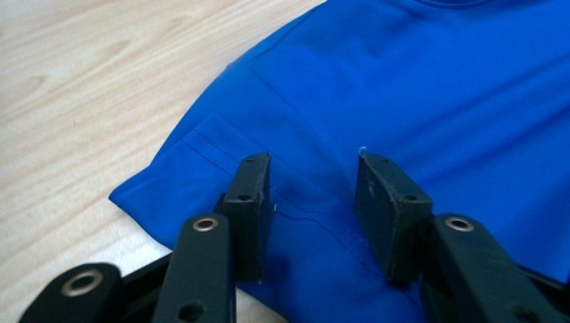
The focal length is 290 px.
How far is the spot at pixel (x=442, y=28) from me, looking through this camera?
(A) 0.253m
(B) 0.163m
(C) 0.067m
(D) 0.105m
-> (B) 0.163m
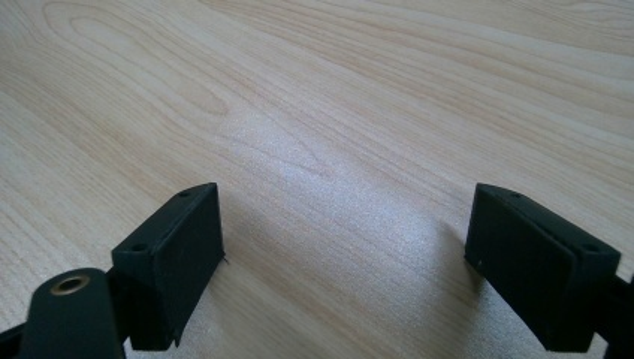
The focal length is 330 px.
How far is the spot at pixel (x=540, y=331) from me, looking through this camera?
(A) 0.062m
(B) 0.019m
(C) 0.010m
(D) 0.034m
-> (A) 0.062m
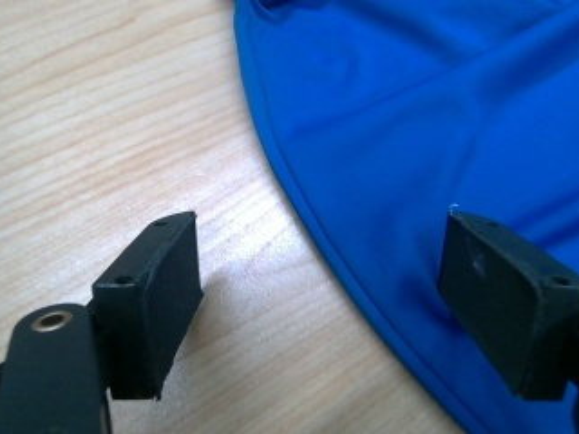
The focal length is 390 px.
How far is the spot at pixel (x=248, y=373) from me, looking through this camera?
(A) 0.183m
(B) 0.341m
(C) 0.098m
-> (C) 0.098m
